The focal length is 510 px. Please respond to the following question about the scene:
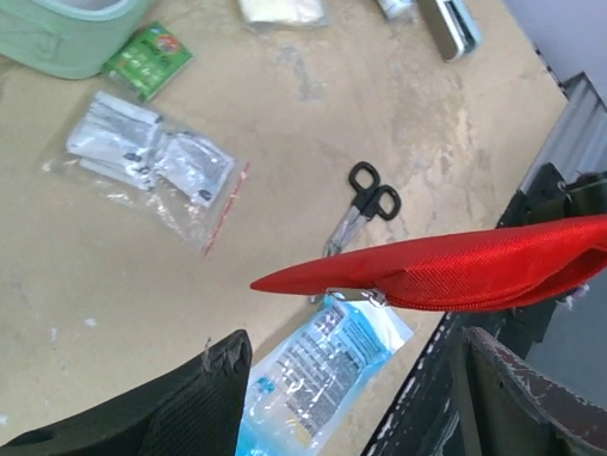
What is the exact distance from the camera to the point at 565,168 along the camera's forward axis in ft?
2.131

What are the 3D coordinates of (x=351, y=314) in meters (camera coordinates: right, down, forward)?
(0.041, 0.073, 0.427)

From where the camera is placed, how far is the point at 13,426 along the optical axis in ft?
1.081

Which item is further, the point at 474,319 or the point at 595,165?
the point at 595,165

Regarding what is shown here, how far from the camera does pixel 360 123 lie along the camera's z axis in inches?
19.93

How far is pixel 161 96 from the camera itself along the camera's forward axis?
0.420 meters

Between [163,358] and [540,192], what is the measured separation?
476mm

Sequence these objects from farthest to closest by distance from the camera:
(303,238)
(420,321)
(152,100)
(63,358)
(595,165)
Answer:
(595,165) > (420,321) > (303,238) > (152,100) > (63,358)

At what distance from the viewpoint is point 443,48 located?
578mm

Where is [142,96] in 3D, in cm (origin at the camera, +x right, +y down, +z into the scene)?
(-11.3, -9.4, 39.7)

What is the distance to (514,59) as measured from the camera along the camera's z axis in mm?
654

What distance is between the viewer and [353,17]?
53.3 centimetres

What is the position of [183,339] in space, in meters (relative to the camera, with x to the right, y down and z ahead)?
(-0.085, 0.081, 0.384)

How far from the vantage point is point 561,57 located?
0.724 m

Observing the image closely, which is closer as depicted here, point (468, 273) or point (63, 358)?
point (468, 273)

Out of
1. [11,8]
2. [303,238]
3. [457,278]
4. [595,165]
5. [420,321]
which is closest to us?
[457,278]

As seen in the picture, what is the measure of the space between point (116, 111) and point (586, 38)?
0.630 meters

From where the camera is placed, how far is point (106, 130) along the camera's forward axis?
1.236 feet

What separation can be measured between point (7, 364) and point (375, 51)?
416 millimetres

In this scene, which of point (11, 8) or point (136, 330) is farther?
point (136, 330)

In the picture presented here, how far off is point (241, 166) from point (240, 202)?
30 mm

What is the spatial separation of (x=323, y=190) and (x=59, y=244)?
0.211 m

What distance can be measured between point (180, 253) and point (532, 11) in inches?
24.13
